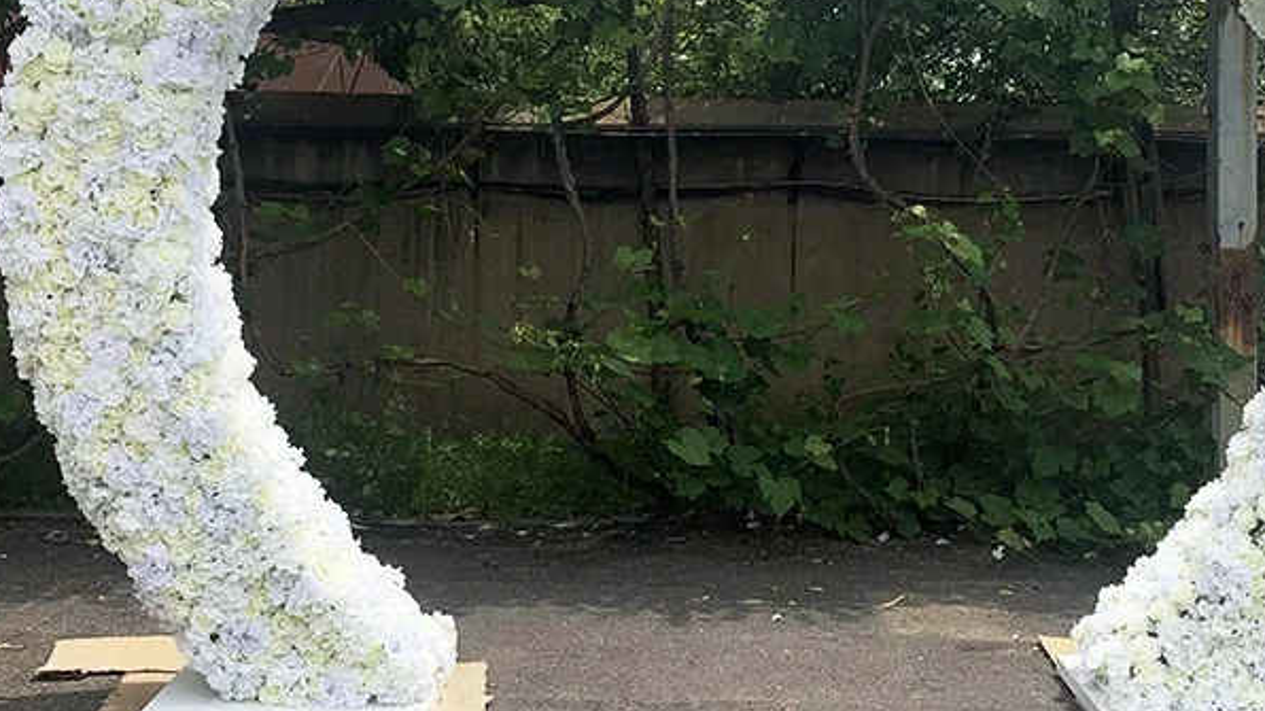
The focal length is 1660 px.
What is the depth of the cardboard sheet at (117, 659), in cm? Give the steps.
Endpoints: (36, 669), (183, 660)
Actual size ≈ 38.3 cm
Apparent size = √((183 − 36)² + (669 − 660)²) = 147 px
Distance from the camera = focal length × actual size ÷ apparent size = 1660 × 38.3 ÷ 147 = 432.5 cm
